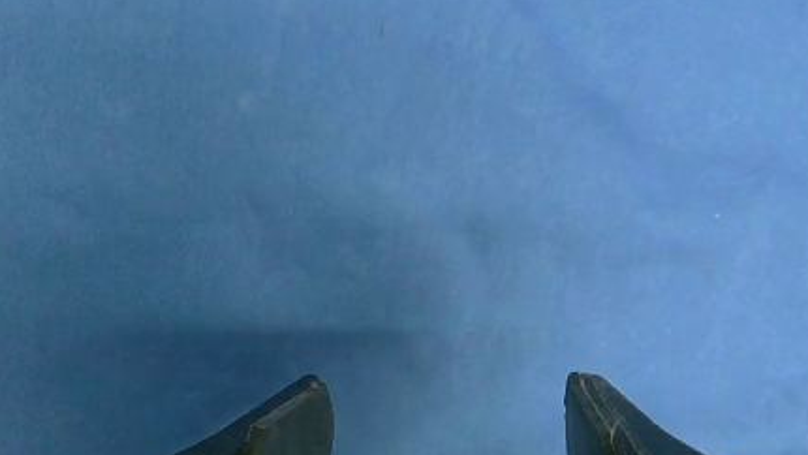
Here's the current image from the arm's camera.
> Can you tell me the distance from the gripper's fingers to the blue cloth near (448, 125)?
A: 0.058 metres
B: 0.113 metres
A
